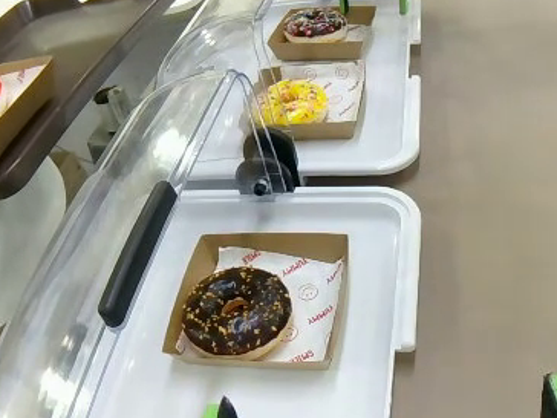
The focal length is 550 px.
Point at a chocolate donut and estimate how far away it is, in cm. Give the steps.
Location: (237, 311)
Edges: (184, 308), (291, 316)
Size in pixels = √((291 − 184)² + (316 − 308)²) = 107 px
Real size ≈ 9.1 cm
Distance = focal length × real size / size in pixels = 550 × 9.1 / 107 = 46.8 cm
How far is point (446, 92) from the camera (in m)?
0.685
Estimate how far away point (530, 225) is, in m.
0.521
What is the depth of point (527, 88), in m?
0.676
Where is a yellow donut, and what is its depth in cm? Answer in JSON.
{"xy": [296, 101], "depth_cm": 65.0}
